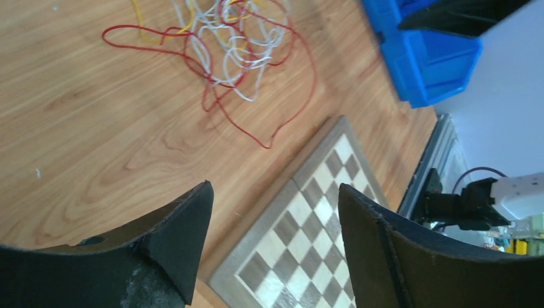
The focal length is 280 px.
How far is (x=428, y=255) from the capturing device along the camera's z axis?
0.202ft

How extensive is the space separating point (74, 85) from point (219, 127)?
129 mm

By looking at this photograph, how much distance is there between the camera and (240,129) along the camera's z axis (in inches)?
12.37

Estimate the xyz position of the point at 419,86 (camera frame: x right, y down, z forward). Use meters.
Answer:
(0.269, -0.133, 0.522)

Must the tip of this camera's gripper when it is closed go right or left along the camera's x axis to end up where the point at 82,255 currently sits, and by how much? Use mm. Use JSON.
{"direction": "left", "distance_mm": 34}

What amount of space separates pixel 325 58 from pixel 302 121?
0.12 m

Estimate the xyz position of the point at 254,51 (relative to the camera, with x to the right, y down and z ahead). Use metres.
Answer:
(-0.028, -0.128, 0.335)

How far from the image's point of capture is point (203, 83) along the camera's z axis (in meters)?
0.29

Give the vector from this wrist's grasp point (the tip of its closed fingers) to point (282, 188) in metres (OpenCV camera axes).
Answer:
(0.008, 0.019, 0.169)

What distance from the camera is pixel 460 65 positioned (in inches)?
22.93

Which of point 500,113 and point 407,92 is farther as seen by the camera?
point 500,113

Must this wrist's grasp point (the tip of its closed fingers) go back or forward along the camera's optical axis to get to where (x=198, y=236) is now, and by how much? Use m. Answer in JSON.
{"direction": "back", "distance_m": 0.030}

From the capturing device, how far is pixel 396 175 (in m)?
0.55

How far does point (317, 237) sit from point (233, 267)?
0.12m

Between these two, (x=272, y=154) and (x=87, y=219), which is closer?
(x=87, y=219)

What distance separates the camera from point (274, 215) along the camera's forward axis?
1.006ft

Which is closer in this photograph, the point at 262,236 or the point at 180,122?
the point at 180,122

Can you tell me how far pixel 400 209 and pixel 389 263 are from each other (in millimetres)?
524

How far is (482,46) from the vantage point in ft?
2.01

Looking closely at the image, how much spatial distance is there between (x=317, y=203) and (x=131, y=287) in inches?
11.91

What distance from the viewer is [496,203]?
478 millimetres

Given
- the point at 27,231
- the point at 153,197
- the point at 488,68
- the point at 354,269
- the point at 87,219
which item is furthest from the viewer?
the point at 488,68

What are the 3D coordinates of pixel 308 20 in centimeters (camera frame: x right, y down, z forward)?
(4.6, -19.9, 40.4)

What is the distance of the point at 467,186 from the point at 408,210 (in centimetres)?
12.2

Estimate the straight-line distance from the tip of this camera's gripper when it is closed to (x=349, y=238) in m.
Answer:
0.05

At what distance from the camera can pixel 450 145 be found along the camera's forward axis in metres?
0.76

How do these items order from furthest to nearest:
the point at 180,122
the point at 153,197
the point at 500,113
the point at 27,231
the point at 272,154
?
the point at 500,113
the point at 272,154
the point at 180,122
the point at 153,197
the point at 27,231
